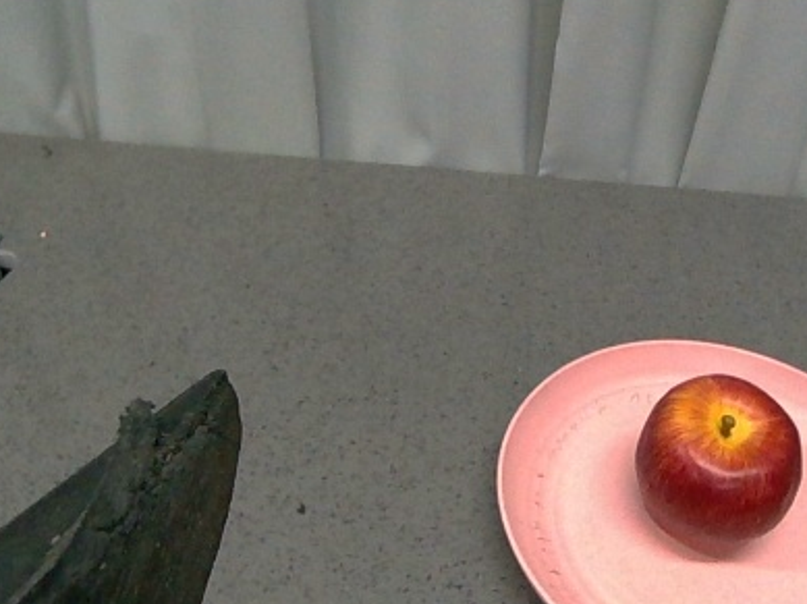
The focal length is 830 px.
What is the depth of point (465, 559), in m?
0.41
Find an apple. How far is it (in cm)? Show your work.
Position in the image: (720, 445)
Edge pixels: (679, 541), (756, 387)
Size in pixels = sqrt((756 - 679)**2 + (541 - 387)**2) = 172 px
Physical size ~ 8.3 cm
Depth = focal length * physical size / size in pixels = 830 * 8.3 / 172 = 40.1 cm
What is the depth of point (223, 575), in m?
0.39
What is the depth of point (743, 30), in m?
0.65
